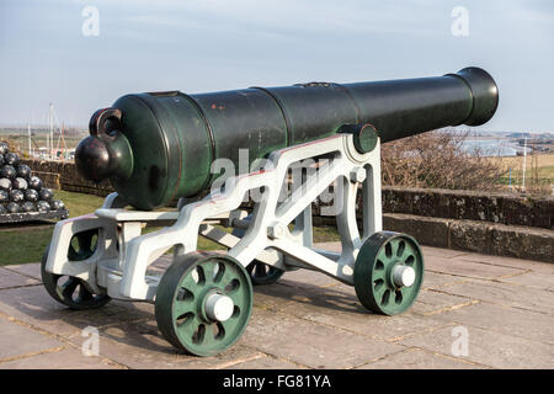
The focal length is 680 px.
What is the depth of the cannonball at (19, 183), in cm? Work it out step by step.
Opposite edges: (11, 183), (27, 183)
True size ≈ 23.0 cm
Size in pixels = 27 - 11 = 16 px
Depth = focal length · true size / size in pixels = 680 · 23.0 / 16 = 977.5 cm
